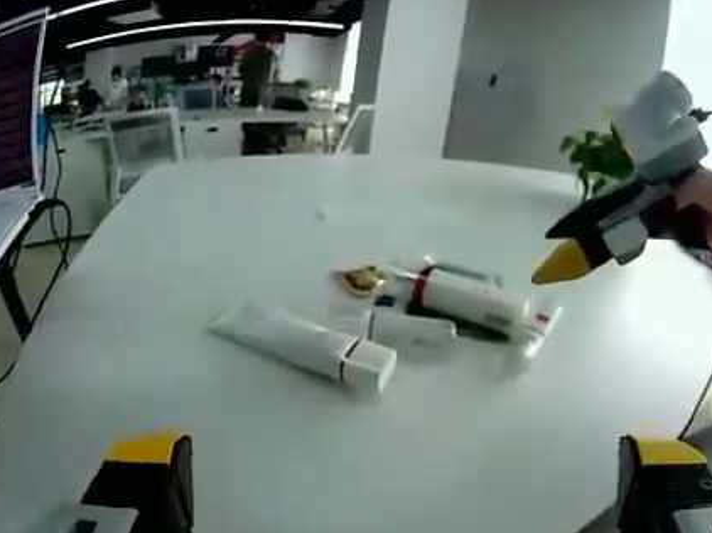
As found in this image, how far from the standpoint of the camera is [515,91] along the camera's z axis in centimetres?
288.2

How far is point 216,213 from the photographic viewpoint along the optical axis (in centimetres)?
64.5

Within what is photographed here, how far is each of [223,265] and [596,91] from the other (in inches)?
116.05

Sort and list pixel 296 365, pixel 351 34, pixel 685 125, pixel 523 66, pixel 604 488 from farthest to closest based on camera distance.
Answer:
pixel 351 34 > pixel 523 66 > pixel 296 365 > pixel 604 488 > pixel 685 125

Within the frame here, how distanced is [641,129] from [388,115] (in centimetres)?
289.2

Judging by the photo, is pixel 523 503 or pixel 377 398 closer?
pixel 523 503

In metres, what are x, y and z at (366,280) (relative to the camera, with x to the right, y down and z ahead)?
(0.014, 0.018, 0.457)

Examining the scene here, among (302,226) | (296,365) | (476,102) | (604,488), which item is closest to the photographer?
(604,488)

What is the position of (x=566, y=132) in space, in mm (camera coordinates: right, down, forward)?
(1708, -1150, 2450)

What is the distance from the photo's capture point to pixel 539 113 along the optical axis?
2.682 meters

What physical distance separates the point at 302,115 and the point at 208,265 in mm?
2437

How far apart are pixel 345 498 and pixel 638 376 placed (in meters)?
0.352

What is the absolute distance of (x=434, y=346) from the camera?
0.344 meters

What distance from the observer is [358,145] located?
300.7 cm

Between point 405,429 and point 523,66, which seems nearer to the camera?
point 405,429

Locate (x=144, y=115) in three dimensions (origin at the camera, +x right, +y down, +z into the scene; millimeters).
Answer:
(-1139, -788, 1519)

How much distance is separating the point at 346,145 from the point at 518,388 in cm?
191.5

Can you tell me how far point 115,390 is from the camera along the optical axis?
26.2cm

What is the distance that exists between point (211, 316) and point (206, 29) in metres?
6.401

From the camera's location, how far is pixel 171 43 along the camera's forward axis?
4449 mm

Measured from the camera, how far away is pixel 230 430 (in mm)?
248

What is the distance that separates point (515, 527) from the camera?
0.178 metres

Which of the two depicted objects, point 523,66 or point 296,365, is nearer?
point 296,365
